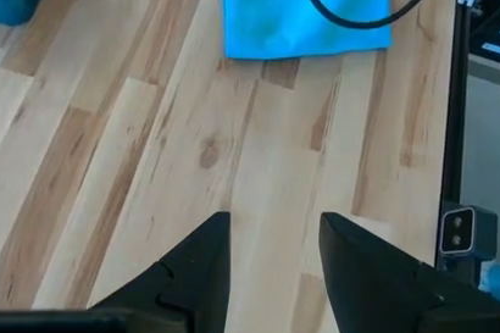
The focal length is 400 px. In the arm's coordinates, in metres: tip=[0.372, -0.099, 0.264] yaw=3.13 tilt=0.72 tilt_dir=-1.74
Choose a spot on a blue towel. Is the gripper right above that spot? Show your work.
Blue towel: at (276, 27)
Where the gripper would land: (216, 288)
Offset right in the image ~ 0.059 m
Offset up in the image ~ 0.281 m
Image right, in the arm's axes = (cos(yaw), sin(yaw)) = (cos(3.13), sin(3.13)) = (-1.000, 0.012)
Image up, in the arm's axes = (-sin(yaw), cos(yaw)) = (-0.012, -1.000)
Move = offset right * image right + offset up * image up = 0.059 * (-1.000, 0.012) + 0.281 * (-0.012, -1.000) = (-0.062, -0.280) m
Target = tip + move = (0.372, -0.099) + (-0.062, -0.280) = (0.310, -0.379) m
Distance to move = sqrt((-0.062)**2 + (-0.280)**2) = 0.287 m
Lined up (within 0.02 m)? 0.287 >= 0.02, so no
